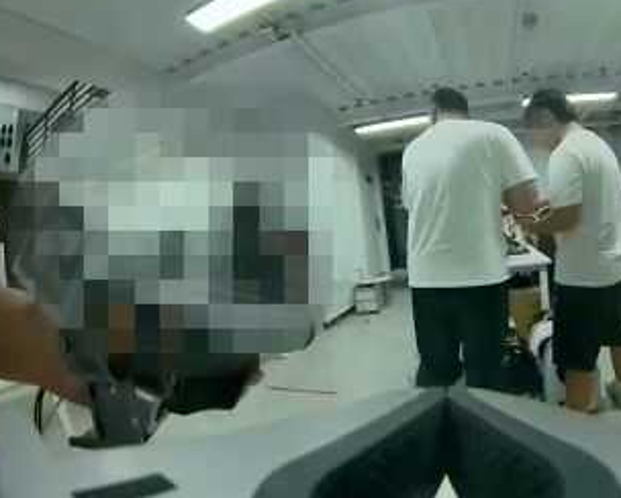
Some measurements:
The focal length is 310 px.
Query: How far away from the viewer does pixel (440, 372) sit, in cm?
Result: Roughly 118.2 cm
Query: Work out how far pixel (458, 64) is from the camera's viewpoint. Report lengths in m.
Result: Roughly 2.887 m
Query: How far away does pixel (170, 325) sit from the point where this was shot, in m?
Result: Roughly 0.189 m
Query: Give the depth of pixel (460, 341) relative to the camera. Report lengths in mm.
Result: Roughly 1111 mm
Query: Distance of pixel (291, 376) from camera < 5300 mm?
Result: Yes
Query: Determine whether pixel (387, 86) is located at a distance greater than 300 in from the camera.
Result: No
